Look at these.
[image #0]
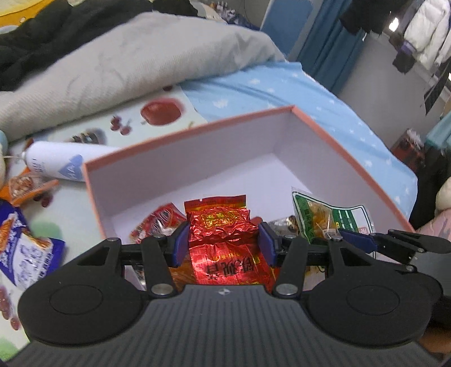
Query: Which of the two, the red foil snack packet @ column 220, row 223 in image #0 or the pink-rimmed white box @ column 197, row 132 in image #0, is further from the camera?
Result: The pink-rimmed white box.
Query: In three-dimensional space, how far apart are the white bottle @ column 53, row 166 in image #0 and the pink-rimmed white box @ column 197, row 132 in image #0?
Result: 0.23 m.
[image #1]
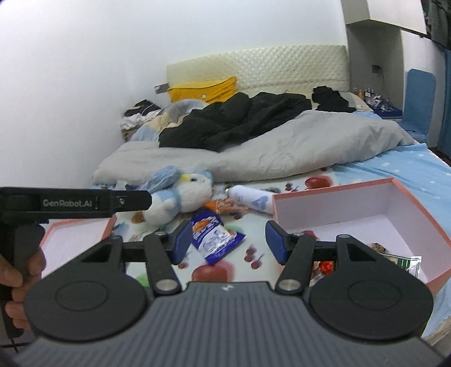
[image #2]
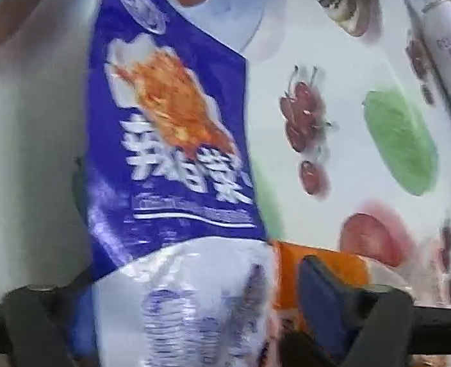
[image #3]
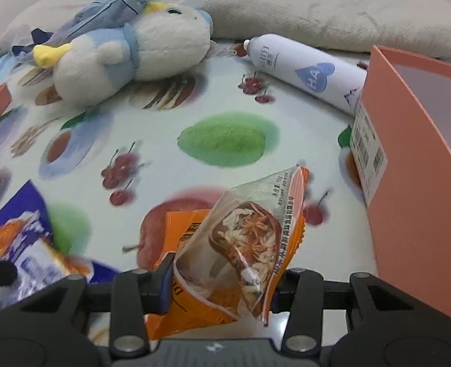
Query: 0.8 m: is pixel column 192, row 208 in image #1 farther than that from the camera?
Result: Nope.
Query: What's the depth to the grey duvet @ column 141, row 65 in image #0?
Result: 0.38 m.
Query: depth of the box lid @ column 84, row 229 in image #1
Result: 0.61 m.
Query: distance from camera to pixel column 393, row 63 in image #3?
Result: 0.22 m.
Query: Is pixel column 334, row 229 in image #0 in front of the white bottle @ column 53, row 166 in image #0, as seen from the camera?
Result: Yep.
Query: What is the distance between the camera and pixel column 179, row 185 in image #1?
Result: 0.60 m.
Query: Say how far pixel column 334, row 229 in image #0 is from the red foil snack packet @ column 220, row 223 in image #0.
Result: 0.12 m.
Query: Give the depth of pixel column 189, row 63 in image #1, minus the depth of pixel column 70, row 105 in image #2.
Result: 1.62 m.
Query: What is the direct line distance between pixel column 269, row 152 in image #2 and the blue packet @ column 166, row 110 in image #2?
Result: 0.11 m.
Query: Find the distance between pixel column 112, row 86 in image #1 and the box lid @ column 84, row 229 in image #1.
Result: 1.57 m.
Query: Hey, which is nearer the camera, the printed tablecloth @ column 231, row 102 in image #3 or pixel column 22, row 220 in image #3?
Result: Pixel column 22, row 220 in image #3.
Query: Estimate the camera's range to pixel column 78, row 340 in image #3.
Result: 0.05 m.
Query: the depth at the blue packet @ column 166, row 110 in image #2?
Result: 0.15 m.
